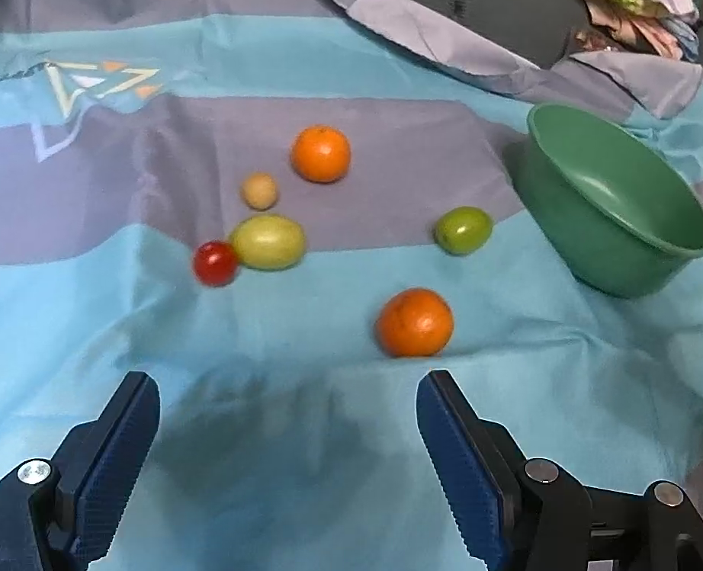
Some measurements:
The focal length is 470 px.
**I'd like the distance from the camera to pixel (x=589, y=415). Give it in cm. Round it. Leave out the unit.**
25

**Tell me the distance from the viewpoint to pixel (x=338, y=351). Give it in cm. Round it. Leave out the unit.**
26

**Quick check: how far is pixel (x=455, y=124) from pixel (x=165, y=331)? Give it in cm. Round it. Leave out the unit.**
33

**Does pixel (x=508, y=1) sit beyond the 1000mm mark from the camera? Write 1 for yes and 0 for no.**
0

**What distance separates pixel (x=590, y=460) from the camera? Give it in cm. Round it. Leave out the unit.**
24

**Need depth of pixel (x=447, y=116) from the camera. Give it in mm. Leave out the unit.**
430

